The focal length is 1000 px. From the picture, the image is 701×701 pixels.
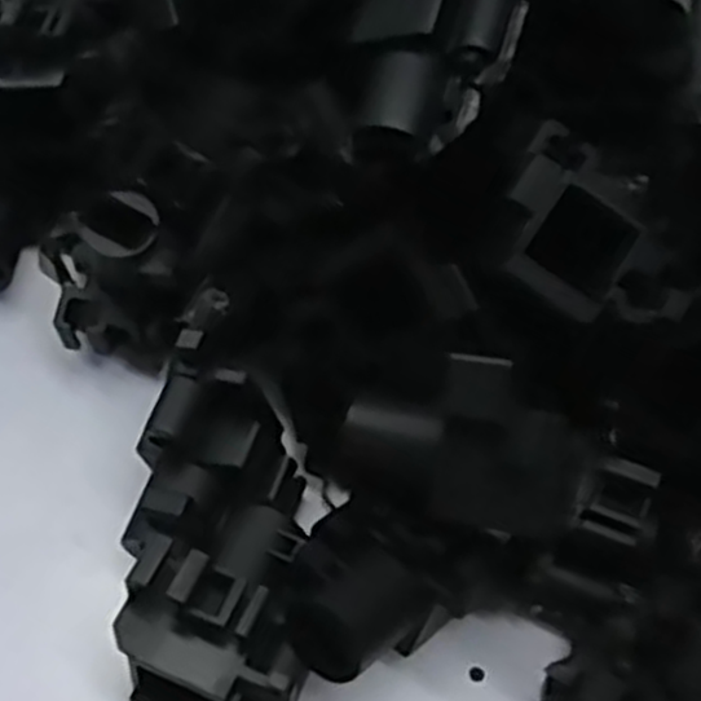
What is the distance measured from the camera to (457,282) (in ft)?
1.040

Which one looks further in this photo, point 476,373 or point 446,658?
point 446,658

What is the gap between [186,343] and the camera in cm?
33.6

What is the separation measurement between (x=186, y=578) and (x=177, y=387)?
0.229 ft

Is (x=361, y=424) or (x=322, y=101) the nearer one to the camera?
(x=361, y=424)

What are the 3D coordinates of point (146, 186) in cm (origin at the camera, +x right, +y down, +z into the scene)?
(-7.7, -6.1, 37.4)

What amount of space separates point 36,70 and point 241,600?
224 millimetres

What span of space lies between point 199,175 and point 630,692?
0.234 m

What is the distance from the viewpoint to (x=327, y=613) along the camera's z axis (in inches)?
11.44

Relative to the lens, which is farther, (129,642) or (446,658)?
(446,658)

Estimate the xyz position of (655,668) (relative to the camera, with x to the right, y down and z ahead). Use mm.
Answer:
(89, 93, 293)

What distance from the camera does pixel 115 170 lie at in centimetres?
38.0

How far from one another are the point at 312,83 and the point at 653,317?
15.7 centimetres

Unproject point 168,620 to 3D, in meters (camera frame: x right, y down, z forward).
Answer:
(-0.056, 0.083, 0.303)

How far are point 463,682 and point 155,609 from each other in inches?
4.19

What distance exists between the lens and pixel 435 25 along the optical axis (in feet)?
1.115

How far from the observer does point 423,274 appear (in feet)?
1.040

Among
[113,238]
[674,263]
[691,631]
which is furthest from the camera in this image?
[113,238]

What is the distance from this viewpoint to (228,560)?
1.042 feet

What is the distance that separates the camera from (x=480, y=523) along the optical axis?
29.8cm

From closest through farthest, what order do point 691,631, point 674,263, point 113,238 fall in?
point 691,631
point 674,263
point 113,238

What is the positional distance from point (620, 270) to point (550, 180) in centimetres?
3.6

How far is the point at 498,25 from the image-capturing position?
1.113ft
